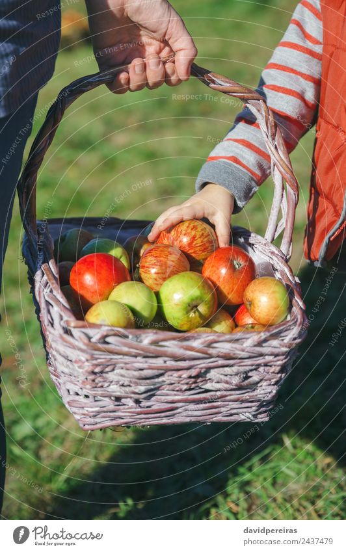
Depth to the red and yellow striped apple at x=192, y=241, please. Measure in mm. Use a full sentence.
Relative to the camera, the red and yellow striped apple at x=192, y=241 sits at a depth of 1080 millimeters.
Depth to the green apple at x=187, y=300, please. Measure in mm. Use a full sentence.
Relative to the camera, the green apple at x=187, y=300 sits at a depth of 981 millimeters.
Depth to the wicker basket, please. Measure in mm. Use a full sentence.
Relative to the camera, the wicker basket sits at a depth of 863 millimeters.
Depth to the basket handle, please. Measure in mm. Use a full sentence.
Relative to the camera, the basket handle sits at a depth of 1011 millimeters.
